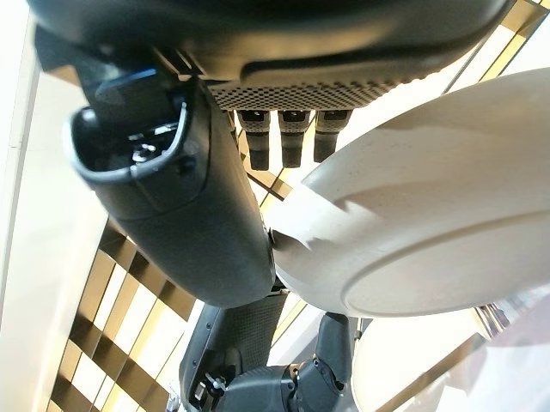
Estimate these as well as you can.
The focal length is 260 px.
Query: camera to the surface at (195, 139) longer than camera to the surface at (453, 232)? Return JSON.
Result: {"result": false}
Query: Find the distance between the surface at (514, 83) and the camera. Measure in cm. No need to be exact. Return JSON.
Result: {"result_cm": 8}
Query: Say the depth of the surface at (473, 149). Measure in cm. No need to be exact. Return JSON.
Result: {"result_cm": 9}
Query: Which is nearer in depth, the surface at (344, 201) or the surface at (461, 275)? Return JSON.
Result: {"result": "surface at (344, 201)"}
